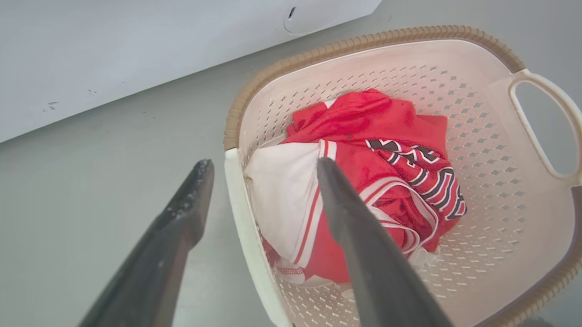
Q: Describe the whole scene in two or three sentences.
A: A pale plastic basket with a brown rim and perforated sides sits on a plain grey surface, with red and white clothing bunched up inside it. A white object with a straight edge runs across the upper left. Two dark, blurry gripper fingers reach in from the bottom of the view.
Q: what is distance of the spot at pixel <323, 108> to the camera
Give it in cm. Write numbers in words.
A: Thirty-two centimetres.
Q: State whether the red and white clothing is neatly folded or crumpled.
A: Crumpled
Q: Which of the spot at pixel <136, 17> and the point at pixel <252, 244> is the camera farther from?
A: The spot at pixel <136, 17>.
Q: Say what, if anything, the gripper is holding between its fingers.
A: Nothing
